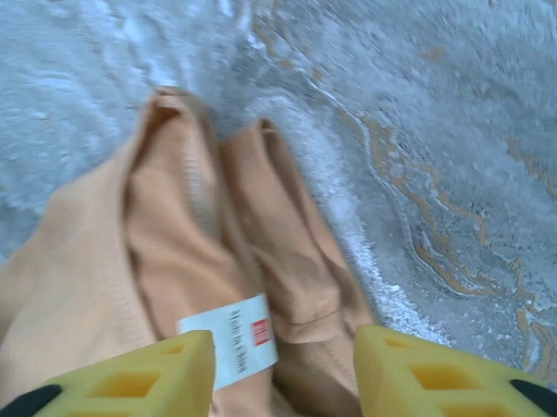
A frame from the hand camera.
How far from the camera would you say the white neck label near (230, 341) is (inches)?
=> Close to 4.8 in.
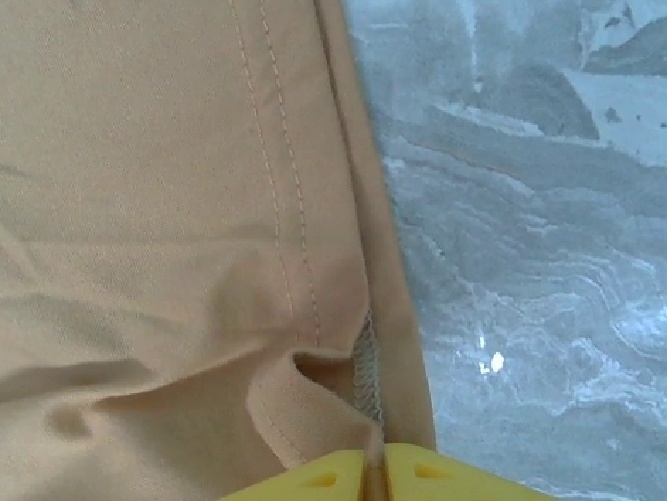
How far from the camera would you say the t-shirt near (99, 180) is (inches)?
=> Close to 5.0 in.
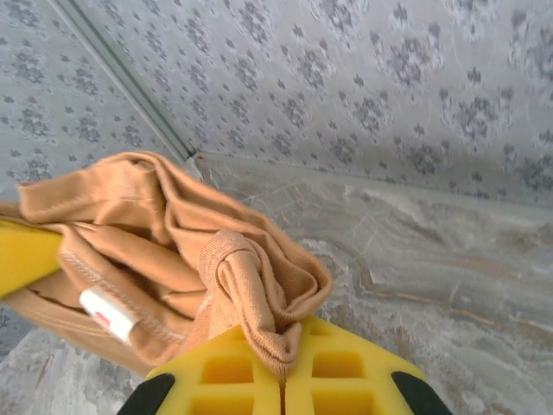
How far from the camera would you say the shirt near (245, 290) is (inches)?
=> Close to 3.0 in.
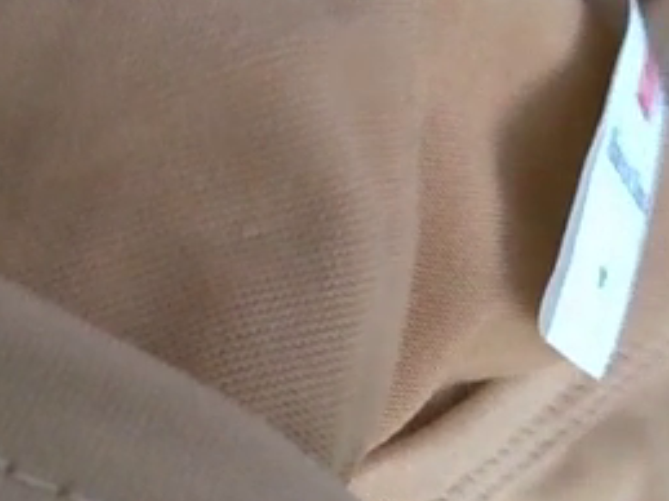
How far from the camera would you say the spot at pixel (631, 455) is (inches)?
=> Close to 6.9 in.
